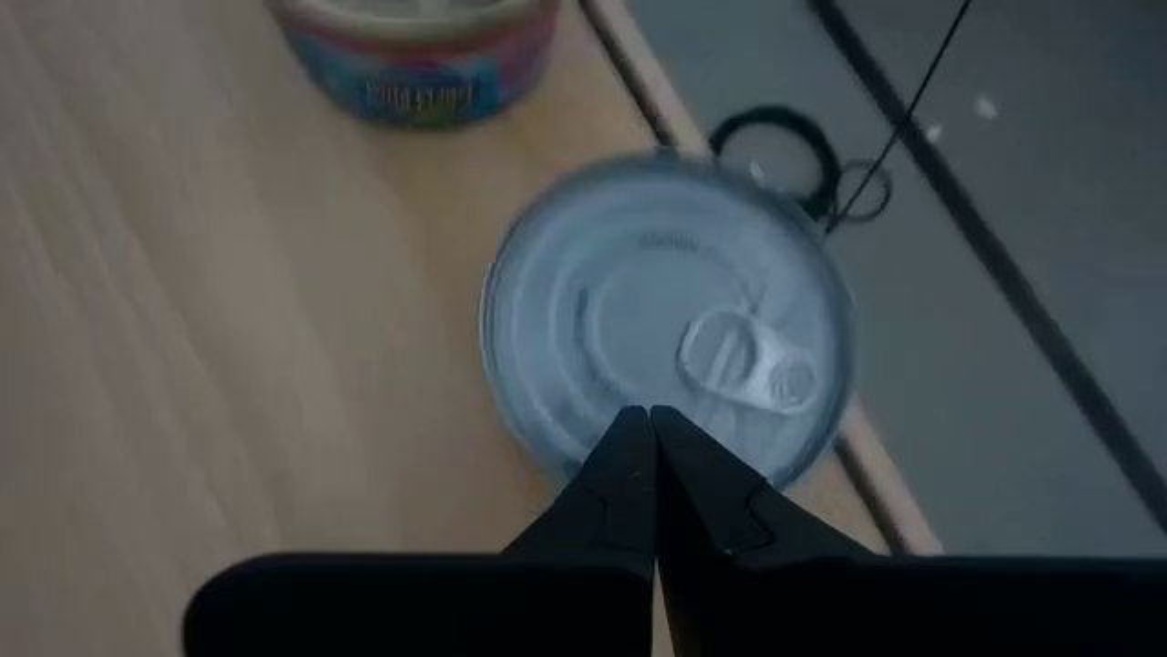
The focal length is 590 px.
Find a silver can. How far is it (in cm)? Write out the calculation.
Pixel: (666, 344)
Opposite edges: (482, 302), (851, 331)
Apparent size = √((851 − 482)² + (331 − 302)²) = 370 px
Physical size ≈ 8.4 cm
Distance from the camera = focal length × physical size ÷ apparent size = 590 × 8.4 ÷ 370 = 13.4 cm
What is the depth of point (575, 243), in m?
0.13
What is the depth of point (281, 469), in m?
0.14
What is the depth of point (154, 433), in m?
0.14
